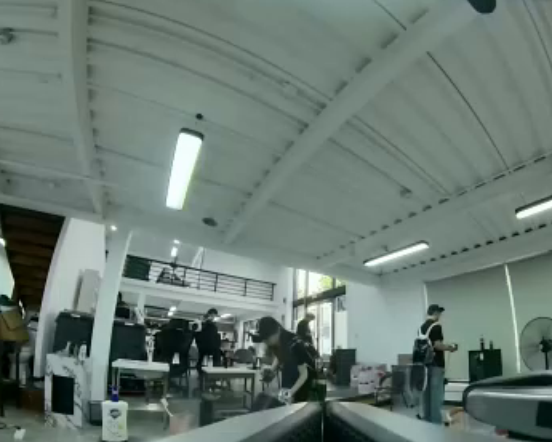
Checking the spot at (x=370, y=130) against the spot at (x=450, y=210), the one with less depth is the spot at (x=370, y=130).
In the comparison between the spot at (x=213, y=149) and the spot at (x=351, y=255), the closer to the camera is the spot at (x=213, y=149).
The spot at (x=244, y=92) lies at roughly 2.04 m from the camera.
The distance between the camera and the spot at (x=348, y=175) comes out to 2.79 m.
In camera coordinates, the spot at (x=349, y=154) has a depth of 2.50 m.
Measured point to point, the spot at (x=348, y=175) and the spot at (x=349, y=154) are 0.34 m apart.
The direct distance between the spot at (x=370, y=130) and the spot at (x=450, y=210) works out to 1.68 m.
